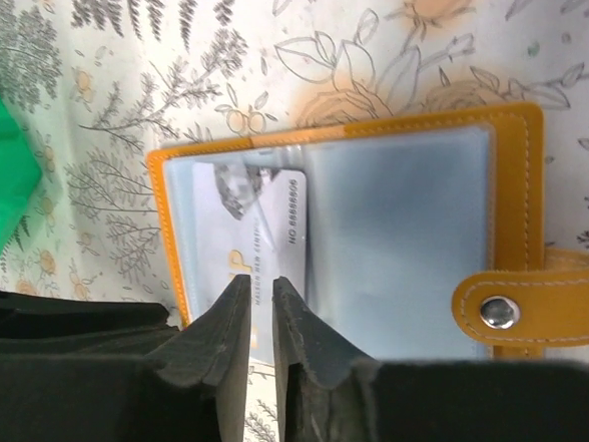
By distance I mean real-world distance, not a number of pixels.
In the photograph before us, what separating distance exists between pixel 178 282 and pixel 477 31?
0.165m

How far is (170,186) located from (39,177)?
5.13 inches

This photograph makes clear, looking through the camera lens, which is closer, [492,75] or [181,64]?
[492,75]

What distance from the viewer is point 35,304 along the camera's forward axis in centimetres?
19.1

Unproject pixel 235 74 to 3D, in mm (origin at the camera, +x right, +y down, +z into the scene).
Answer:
(-24, -59, 175)

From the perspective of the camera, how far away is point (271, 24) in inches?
6.39

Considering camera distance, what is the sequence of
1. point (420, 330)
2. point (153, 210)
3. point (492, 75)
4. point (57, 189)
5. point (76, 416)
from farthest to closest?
point (57, 189), point (153, 210), point (420, 330), point (492, 75), point (76, 416)

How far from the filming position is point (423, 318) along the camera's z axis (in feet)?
0.502

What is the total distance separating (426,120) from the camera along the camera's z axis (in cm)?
14.0

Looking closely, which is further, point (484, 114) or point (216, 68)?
point (216, 68)

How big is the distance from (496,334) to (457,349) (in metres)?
0.027

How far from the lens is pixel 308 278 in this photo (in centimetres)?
17.5

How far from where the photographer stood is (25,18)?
0.783 ft

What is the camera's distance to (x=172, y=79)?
19.3cm

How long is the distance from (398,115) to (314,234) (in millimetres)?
52

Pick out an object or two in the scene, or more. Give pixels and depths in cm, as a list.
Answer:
- holder [527,166]: 12.8 cm

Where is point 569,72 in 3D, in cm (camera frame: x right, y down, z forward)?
(7.3, -4.0, 12.2)

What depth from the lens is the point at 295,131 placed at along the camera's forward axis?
16.6 cm
